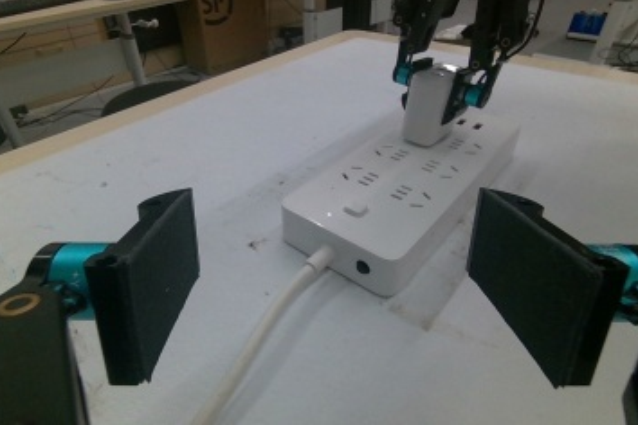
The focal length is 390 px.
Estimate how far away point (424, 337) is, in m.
0.203
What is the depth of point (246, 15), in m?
2.587
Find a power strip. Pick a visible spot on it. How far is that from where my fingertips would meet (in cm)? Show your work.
Where the fingertips would meet: at (332, 234), depth ≈ 11.4 cm
Power strip: at (379, 207), depth ≈ 24.3 cm
Forward = object depth - fingertip depth = 24.3 - 11.4 = 12.9 cm
Right of the fingertips ≈ 4.0 cm
Down from the fingertips ≈ -0.8 cm
Distance = √(forward² + right² + down²) = √(12.9² + 4.0² + (-0.8)²) = 13.5 cm
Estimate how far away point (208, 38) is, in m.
2.465
